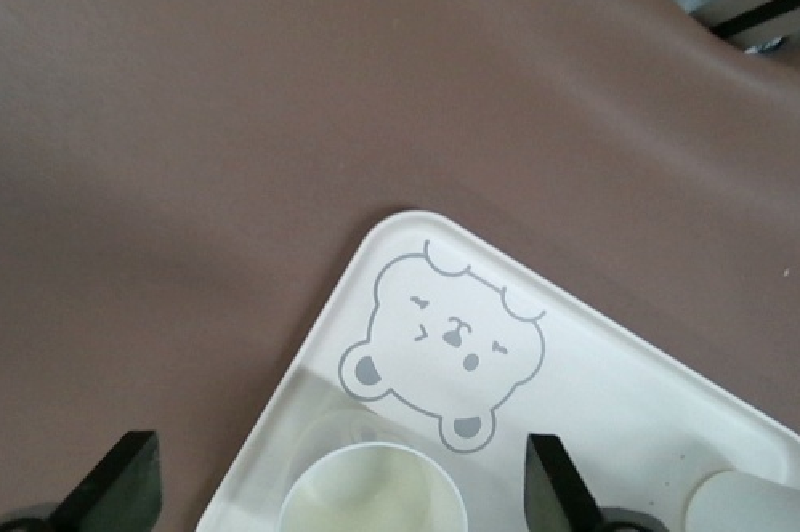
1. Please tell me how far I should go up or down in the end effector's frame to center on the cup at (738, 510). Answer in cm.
down by 10.1 cm
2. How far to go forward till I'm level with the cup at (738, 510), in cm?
15.8 cm
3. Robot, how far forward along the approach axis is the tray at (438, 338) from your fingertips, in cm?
16.7 cm
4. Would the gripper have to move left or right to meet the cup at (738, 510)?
right
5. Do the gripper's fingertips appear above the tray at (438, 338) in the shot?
no
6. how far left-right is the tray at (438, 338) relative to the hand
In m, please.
right by 0.040 m
